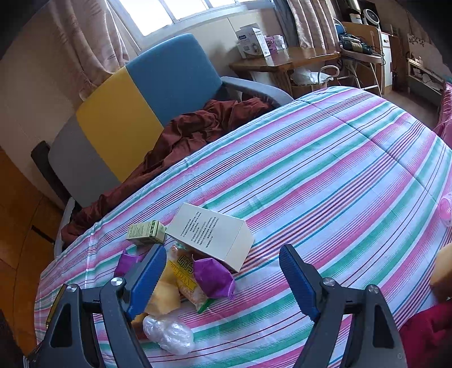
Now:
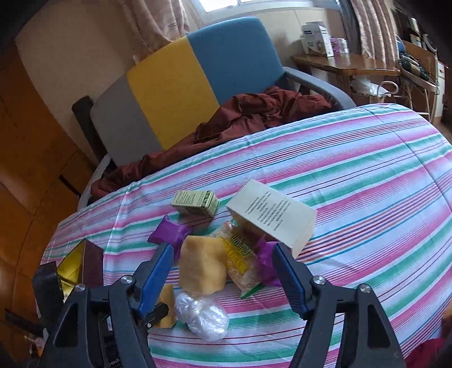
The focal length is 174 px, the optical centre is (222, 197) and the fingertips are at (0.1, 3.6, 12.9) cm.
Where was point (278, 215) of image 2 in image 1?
[208, 232]
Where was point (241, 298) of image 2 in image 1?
[199, 313]
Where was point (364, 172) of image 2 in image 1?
[302, 165]
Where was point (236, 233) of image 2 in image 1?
[182, 254]
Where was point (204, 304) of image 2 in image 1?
[166, 323]
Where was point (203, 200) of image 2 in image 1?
[150, 230]
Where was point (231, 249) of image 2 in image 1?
[179, 270]
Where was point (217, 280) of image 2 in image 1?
[171, 300]
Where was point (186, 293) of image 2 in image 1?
[149, 316]
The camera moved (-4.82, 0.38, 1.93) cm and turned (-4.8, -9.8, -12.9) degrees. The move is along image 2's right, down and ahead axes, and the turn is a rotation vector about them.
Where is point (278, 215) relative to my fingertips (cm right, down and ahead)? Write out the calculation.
Match in image 1: (208, 232)
Lens distortion: small
With the camera's turn undone = (208, 232) rotated by (4.8, 9.8, 12.9) degrees = (232, 216)
Shift in x = 232 - 278 = -46 px
Pixels from centre = 232 - 222 = 10 px
Depth = (focal length * move right - pixels from centre * move ahead) / shift = (174 * (-4.82) - 10 * 1.93) / (-46) = (-838.68 - 19.3) / (-46) = -857.98 / (-46) = 18.7 cm
Right of the camera ~ 6.2 cm
Down from the camera ~ 2.0 cm
From the fingertips = (right, down, depth) - fingertips = (6.2, 2.0, 18.7) - (0.1, 3.6, 12.9) = (6.1, -1.6, 5.8) cm
Is that point where the fingertips would close? no
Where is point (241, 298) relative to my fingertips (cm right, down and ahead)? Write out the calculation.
Match in image 1: (199, 313)
Lens distortion: too large to triangulate
Depth ~ 17.3 cm
Right of the camera ~ 2.2 cm
Down from the camera ~ 11.5 cm
From the fingertips = (right, down, depth) - fingertips = (2.2, 11.5, 17.3) - (0.1, 3.6, 12.9) = (2.1, 7.9, 4.4) cm
Is that point where the fingertips would close? no
